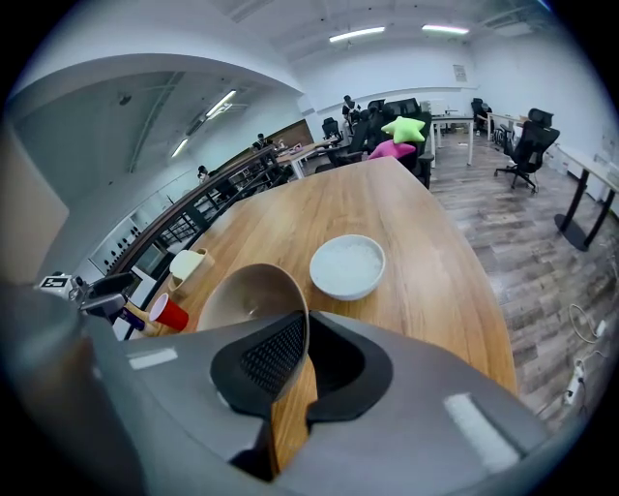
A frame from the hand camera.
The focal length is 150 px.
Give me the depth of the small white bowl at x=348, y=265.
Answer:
~0.201 meters
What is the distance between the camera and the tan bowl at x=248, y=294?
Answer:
~0.136 meters
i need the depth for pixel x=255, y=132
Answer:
~4.384 meters
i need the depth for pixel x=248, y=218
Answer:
~0.600 meters
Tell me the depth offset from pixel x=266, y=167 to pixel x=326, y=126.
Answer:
~2.210 meters
